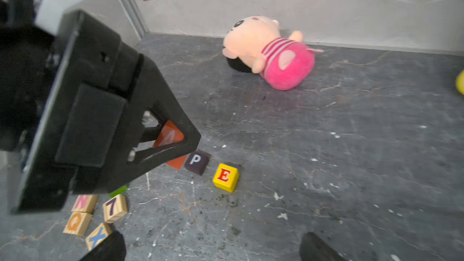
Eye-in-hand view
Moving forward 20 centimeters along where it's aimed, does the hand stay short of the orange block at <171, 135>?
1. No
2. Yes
1

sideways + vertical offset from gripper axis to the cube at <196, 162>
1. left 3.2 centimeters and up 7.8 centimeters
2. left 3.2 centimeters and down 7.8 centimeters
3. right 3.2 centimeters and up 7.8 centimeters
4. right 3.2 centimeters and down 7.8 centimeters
2

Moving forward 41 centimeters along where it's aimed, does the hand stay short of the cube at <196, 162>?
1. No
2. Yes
1

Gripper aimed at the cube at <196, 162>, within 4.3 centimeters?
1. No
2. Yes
1

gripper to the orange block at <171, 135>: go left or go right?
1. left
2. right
1

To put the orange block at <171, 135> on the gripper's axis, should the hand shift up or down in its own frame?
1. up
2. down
1

